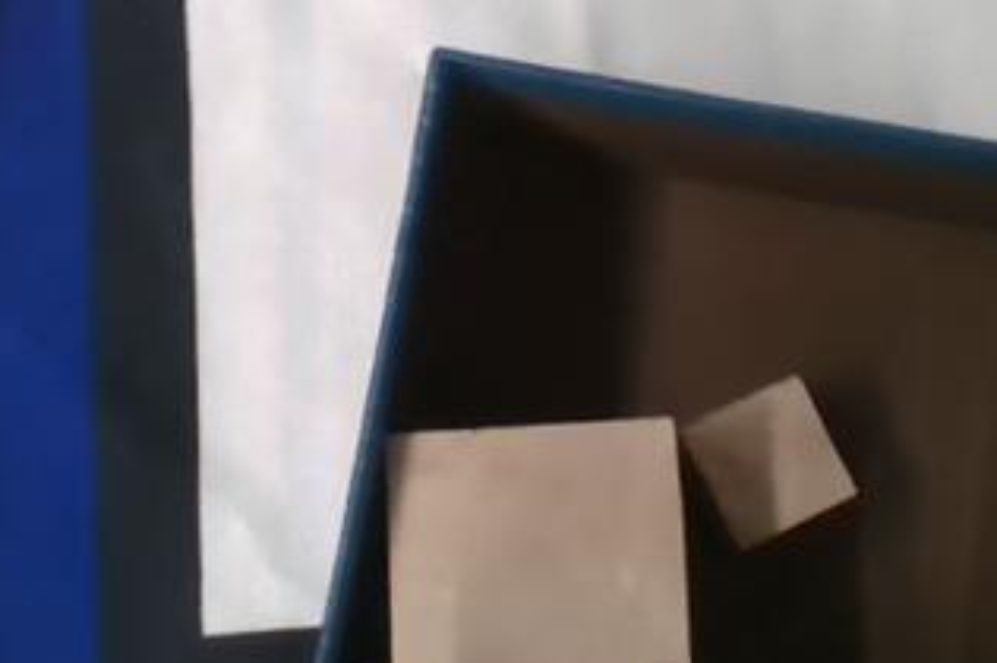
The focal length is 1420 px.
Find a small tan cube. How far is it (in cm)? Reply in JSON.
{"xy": [761, 446], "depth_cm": 32.1}
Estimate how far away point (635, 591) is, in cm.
28.5
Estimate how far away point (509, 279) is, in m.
0.353
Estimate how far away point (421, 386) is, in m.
0.347
